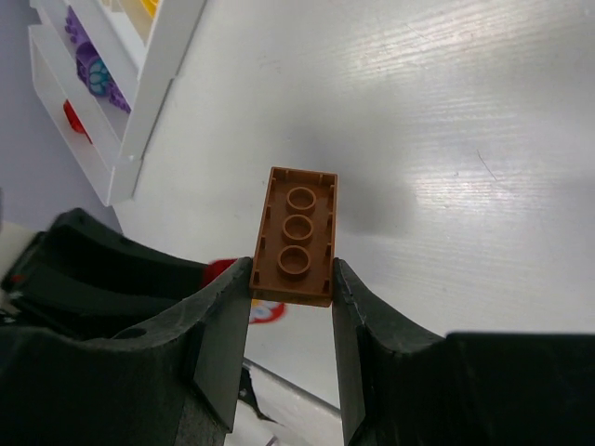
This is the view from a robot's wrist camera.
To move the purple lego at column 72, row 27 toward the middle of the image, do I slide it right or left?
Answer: right
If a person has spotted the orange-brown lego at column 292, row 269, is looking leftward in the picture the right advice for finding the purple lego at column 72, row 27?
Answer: yes
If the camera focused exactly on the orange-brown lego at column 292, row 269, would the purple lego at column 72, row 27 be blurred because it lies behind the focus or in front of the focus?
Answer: behind the focus
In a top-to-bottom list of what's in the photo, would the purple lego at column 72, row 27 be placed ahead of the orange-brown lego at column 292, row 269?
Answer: yes
